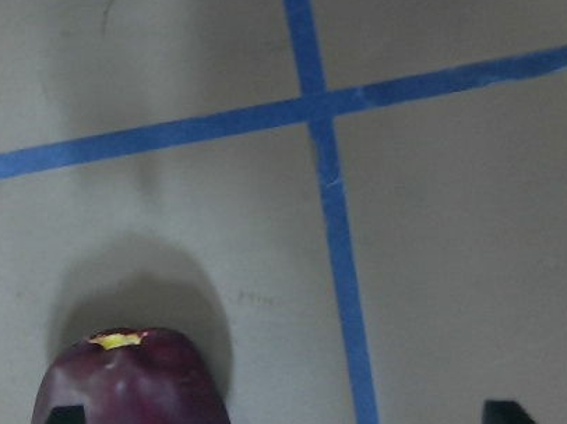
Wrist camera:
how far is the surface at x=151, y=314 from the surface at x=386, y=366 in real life Estimated: 4.1 inches.
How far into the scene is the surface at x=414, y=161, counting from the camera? Roughly 10.5 inches from the viewpoint.
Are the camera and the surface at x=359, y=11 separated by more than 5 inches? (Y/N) Y
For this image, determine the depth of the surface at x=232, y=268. 10.5 inches, roughly.
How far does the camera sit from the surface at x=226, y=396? The surface at x=226, y=396 sits about 11.2 inches away.
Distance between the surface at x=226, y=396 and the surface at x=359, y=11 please The distance is about 6.7 inches.
